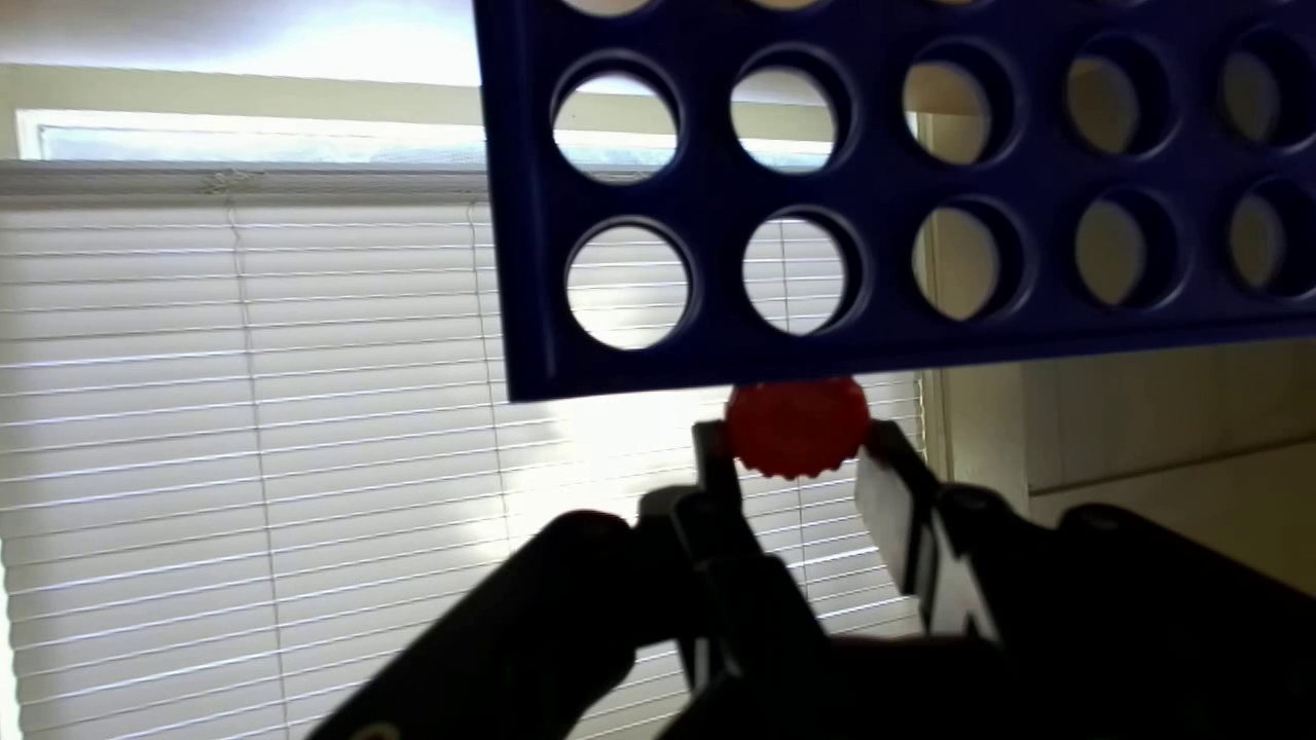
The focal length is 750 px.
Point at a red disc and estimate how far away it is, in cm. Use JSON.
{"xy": [797, 422], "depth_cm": 15.7}
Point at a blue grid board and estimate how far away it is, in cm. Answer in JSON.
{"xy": [687, 44], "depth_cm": 14.7}
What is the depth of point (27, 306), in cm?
58.3
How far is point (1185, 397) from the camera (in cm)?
97.0
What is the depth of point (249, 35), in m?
0.536
